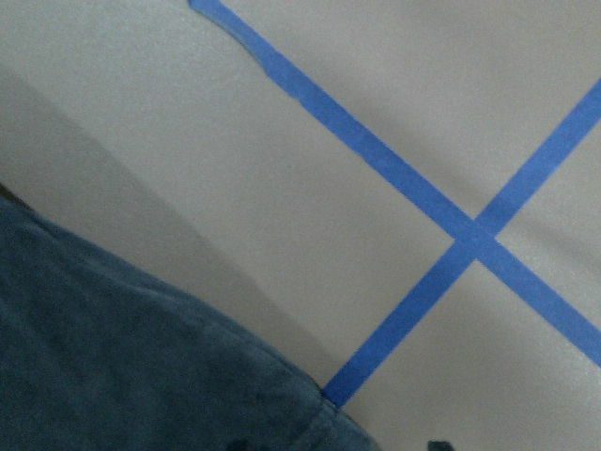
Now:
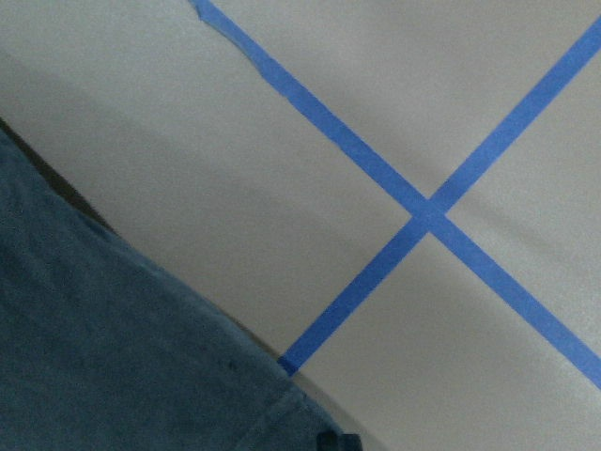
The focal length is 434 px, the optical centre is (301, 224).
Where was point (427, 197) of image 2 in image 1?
[472, 217]
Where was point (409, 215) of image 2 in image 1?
[452, 238]
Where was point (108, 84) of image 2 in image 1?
[79, 87]
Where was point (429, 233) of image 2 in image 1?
[476, 261]
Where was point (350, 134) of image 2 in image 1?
[376, 143]
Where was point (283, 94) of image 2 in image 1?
[293, 95]
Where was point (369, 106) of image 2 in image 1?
[398, 108]
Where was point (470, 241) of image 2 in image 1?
[527, 269]
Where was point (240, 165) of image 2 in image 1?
[243, 183]
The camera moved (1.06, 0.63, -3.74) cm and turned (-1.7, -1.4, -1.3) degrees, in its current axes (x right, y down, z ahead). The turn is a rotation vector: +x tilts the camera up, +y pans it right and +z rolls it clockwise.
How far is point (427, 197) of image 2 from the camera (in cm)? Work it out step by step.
In image 1: (472, 217)
Lens distortion: small
Corrected for the turn = (472, 217) rotated by (1.7, 1.4, 1.3) degrees = (485, 208)
Disparity in x = 485 - 427 = 58 px
Pixels from centre = 485 - 301 = 184 px
Depth = (focal length * move right - pixels from centre * move ahead) / disparity = (434 * 1.06 - 184 * (-3.74)) / 58 = (460.04 - (-688.16)) / 58 = 1148.2 / 58 = 19.8 cm
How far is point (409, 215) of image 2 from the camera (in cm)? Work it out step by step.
In image 1: (452, 238)
Lens distortion: small
Corrected for the turn = (452, 238) rotated by (1.7, 1.4, 1.3) degrees = (464, 229)
Disparity in x = 464 - 409 = 55 px
Pixels from centre = 464 - 301 = 163 px
Depth = (focal length * move right - pixels from centre * move ahead) / disparity = (434 * 1.06 - 163 * (-3.74)) / 55 = (460.04 - (-609.62)) / 55 = 1069.66 / 55 = 19.4 cm
